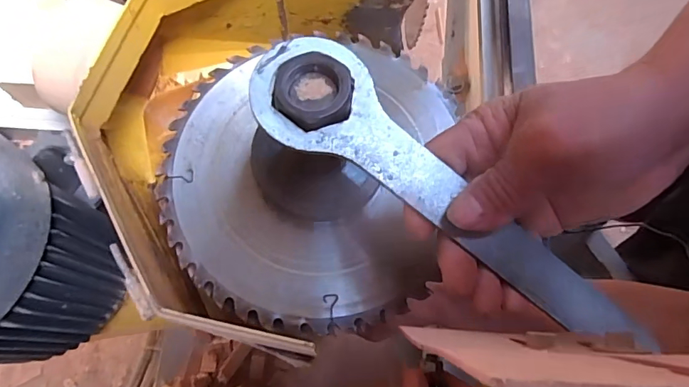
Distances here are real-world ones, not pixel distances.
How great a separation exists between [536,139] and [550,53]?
1402 millimetres

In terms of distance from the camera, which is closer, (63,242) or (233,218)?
(233,218)

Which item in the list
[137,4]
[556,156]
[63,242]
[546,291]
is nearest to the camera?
[556,156]

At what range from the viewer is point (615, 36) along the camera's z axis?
56.78 inches

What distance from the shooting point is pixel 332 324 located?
1.057 feet

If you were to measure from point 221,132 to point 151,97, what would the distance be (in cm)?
11.5

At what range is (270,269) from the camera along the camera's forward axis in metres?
0.33

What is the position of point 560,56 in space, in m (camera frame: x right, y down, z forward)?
(0.667, -0.423, 1.436)

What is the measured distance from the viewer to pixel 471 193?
23.7 centimetres

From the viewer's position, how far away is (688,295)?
30.9cm

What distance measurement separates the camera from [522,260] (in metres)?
0.24

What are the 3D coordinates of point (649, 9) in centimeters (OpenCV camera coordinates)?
(95.9, -57.8, 146.2)

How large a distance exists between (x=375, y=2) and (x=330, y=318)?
0.836 feet

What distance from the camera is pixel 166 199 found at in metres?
0.35

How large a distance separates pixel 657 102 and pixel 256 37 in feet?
1.10

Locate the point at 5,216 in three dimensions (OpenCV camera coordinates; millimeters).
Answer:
(-262, 18, 359)

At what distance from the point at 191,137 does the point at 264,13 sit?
0.13 metres

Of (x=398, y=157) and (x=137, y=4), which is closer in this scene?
(x=398, y=157)

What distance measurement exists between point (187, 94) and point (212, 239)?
0.17 meters

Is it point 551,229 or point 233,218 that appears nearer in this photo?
point 551,229

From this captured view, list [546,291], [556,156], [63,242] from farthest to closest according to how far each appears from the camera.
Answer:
1. [63,242]
2. [546,291]
3. [556,156]

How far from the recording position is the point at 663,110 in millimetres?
211

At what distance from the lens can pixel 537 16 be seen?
1500 millimetres
